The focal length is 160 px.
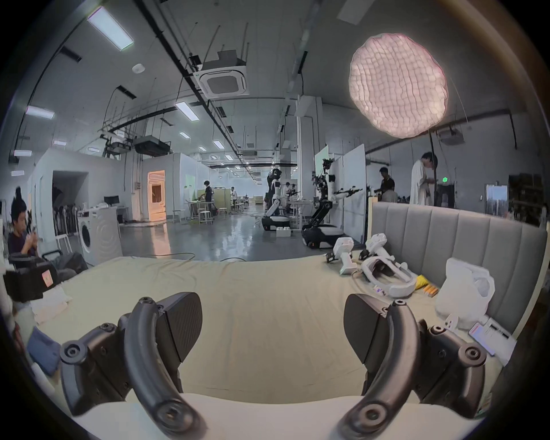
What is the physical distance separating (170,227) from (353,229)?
5189mm

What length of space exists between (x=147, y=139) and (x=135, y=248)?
4591 mm

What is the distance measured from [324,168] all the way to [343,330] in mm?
2634

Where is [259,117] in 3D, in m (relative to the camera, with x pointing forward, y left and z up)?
(6.257, 0.686, 4.534)

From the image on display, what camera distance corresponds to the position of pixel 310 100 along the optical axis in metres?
3.450

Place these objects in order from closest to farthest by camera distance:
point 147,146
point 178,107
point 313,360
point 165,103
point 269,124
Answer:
1. point 313,360
2. point 178,107
3. point 165,103
4. point 147,146
5. point 269,124

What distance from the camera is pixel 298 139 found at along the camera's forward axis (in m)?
5.773

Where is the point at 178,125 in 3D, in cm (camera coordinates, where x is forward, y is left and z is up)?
(546.5, 418.0, 408.4)

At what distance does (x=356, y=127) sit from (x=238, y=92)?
5911mm

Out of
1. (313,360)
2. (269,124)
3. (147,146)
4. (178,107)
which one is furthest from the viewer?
(269,124)

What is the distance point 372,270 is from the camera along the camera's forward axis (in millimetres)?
636

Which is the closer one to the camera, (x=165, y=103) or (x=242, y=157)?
(x=165, y=103)

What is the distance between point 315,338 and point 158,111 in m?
5.935

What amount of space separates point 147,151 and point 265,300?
7677mm

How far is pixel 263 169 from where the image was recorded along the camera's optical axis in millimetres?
6947

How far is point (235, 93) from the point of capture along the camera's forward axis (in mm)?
2794

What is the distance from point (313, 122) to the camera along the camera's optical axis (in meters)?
5.528

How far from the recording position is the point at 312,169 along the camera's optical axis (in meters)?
5.732

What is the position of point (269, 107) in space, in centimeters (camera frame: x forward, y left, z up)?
(566.1, 23.8, 464.8)

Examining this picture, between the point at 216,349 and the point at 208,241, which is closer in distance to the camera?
the point at 216,349

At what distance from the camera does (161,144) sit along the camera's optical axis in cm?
525.9

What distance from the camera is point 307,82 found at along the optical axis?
162.84 inches

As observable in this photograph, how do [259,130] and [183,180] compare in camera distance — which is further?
[259,130]
